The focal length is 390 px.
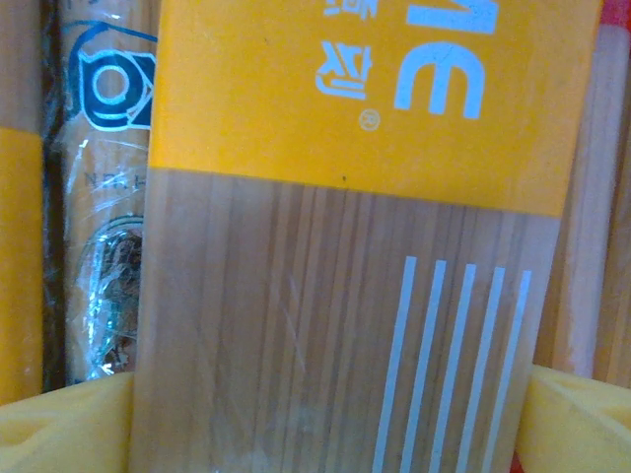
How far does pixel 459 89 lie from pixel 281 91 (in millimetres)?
31

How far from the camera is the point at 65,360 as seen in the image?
0.317 feet

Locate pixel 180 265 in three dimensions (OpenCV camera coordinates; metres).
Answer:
(-0.026, 0.005, 0.072)

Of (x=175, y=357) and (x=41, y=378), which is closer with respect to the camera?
(x=175, y=357)

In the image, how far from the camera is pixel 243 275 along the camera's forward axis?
7.2 centimetres

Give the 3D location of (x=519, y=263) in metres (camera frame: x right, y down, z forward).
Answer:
(0.037, 0.005, 0.071)

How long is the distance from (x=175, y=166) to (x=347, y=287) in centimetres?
3.9

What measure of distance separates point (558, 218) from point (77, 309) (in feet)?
0.361

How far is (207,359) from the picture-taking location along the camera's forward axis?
7.5 cm

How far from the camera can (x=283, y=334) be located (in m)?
0.073

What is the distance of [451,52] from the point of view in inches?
2.58

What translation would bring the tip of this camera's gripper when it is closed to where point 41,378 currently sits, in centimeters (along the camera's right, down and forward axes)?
(-7.2, -0.1, 0.3)

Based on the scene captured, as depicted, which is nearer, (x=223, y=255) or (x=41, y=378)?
(x=223, y=255)

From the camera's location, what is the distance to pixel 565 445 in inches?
2.73

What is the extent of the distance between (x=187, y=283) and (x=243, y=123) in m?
0.031

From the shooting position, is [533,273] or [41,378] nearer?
[533,273]

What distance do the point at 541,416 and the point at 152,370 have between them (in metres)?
0.079

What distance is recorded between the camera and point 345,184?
0.069 m

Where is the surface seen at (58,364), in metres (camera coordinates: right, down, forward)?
(-0.066, 0.033, 0.097)

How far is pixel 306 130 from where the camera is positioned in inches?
2.68

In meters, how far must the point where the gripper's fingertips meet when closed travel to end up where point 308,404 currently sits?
0.018

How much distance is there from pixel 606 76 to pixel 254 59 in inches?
2.91

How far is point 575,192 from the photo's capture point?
3.25 inches

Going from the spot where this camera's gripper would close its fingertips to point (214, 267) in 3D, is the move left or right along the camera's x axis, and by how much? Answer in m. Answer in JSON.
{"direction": "left", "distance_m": 0.021}
